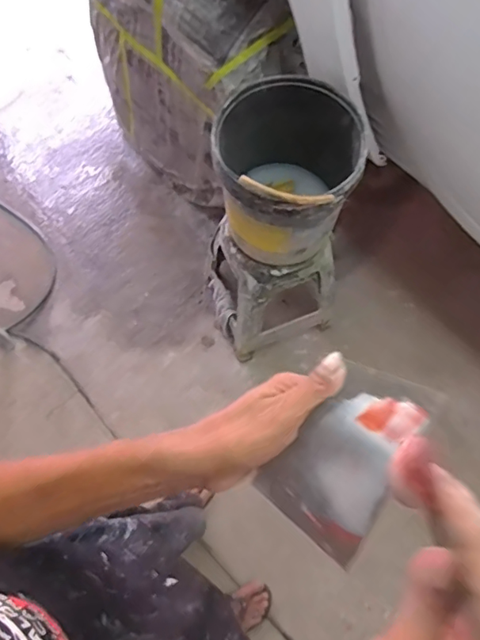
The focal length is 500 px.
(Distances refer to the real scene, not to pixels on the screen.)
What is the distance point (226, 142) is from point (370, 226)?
81.9 cm

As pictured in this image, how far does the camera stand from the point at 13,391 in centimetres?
156.9

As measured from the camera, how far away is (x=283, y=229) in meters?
1.054

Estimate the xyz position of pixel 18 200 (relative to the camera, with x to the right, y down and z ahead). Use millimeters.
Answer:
(-793, -430, 1792)

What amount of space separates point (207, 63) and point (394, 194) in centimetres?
81.9

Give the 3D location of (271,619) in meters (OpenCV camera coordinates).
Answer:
(0.084, 0.801, 1.341)

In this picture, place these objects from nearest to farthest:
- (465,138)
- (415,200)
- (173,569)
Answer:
(173,569), (465,138), (415,200)

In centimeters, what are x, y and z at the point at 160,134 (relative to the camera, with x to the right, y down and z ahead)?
(-25.3, -59.0, 159.0)

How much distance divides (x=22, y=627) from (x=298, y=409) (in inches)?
8.31

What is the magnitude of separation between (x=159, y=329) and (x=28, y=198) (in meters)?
0.686

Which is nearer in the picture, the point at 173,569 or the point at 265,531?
the point at 173,569

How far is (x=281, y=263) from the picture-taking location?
1.197m

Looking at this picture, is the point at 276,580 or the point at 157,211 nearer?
the point at 276,580

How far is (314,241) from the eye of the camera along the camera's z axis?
114.0cm

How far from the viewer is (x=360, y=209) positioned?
1773 mm

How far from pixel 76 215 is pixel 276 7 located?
0.984 m

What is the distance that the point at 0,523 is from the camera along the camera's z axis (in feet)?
1.273

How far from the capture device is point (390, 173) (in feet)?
5.668

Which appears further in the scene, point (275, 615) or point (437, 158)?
point (275, 615)

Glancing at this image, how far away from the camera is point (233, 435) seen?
0.357 m

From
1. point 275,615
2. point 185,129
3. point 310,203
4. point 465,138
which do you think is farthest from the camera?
point 185,129

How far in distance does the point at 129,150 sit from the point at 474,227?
1.240m

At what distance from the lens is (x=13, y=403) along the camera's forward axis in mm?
1559
